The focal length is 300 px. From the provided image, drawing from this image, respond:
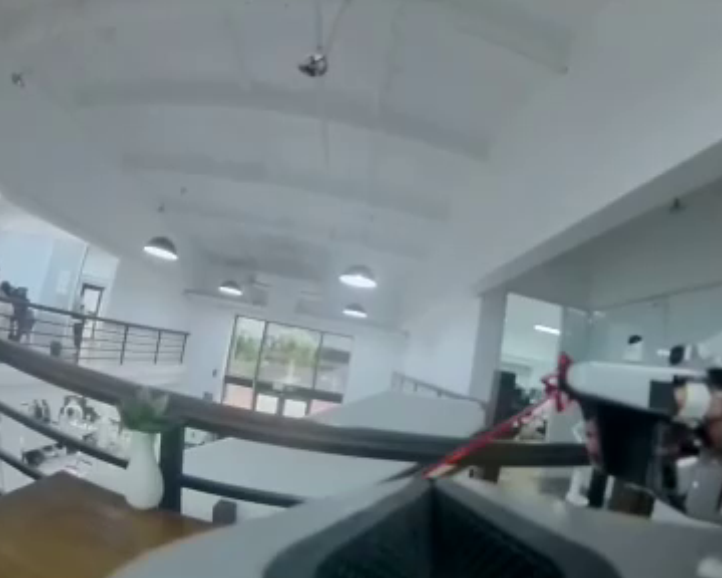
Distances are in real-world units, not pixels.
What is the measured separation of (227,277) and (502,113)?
6.745 metres

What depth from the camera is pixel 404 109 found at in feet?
10.297

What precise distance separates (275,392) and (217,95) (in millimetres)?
6353

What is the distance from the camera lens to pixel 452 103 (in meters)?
2.878

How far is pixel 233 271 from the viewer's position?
742.0 centimetres

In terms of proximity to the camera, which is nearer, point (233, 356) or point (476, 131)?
point (476, 131)

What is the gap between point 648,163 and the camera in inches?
39.85

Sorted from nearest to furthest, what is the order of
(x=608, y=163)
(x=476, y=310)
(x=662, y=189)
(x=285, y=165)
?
(x=662, y=189), (x=608, y=163), (x=476, y=310), (x=285, y=165)

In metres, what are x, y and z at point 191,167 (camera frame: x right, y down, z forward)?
(-2.915, -2.096, 4.916)

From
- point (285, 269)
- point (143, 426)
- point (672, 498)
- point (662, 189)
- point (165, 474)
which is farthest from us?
point (285, 269)

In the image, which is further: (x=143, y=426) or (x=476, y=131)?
(x=476, y=131)

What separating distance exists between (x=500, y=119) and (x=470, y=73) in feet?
2.185

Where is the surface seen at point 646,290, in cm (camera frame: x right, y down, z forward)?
(332.2, -9.5, 262.7)

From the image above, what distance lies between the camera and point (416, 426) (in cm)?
231.2

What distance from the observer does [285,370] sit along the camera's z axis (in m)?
7.438

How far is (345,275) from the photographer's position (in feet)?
14.767

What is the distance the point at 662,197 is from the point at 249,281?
757.0cm

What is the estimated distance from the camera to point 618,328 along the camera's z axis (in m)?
3.098

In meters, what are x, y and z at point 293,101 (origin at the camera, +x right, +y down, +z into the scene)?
(-0.820, -2.162, 3.312)

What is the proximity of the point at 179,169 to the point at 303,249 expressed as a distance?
9.922 feet

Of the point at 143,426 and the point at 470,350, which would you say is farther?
the point at 470,350

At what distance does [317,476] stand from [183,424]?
169.7cm

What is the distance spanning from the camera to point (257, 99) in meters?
3.342
